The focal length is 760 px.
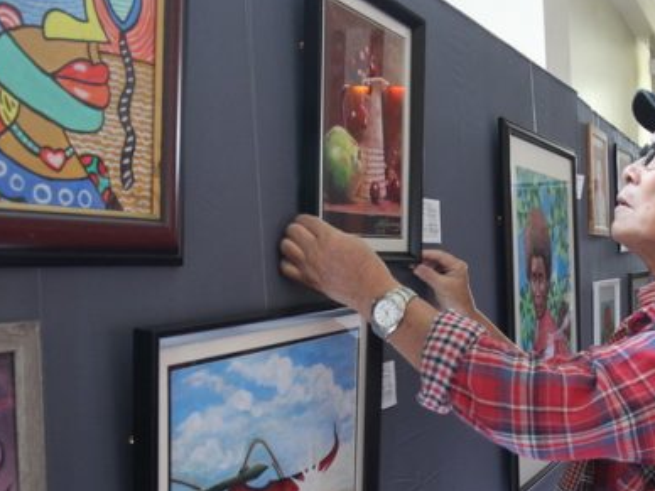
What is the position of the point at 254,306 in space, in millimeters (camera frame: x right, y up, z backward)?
(-109, -92, -1146)

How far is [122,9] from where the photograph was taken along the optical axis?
0.89 metres

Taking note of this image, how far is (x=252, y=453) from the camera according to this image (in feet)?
3.58

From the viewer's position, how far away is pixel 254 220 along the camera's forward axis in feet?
3.78

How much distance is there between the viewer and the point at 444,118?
181cm

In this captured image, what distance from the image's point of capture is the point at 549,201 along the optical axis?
8.05ft

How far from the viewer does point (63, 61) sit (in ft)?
2.69

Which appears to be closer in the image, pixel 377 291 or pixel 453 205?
pixel 377 291

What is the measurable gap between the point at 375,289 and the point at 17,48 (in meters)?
0.57

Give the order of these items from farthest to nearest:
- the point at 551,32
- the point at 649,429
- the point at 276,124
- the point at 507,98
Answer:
the point at 551,32 → the point at 507,98 → the point at 276,124 → the point at 649,429

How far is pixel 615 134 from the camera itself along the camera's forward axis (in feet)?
11.9

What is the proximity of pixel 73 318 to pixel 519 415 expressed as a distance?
1.84 ft

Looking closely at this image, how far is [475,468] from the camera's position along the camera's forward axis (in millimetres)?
1935

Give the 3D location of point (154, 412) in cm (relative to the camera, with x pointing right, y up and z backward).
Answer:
(-20, -20, -91)

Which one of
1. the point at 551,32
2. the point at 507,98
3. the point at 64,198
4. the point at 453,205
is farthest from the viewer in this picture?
the point at 551,32

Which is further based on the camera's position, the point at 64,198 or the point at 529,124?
the point at 529,124

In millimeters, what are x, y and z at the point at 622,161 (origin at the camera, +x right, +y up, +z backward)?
(1411, 403, -3599)

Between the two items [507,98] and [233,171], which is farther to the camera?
[507,98]

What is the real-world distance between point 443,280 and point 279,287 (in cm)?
54

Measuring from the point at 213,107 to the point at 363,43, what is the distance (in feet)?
1.39

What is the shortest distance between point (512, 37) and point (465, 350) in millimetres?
2708

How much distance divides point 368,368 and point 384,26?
0.64m

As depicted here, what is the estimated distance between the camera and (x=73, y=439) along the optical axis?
0.85 metres
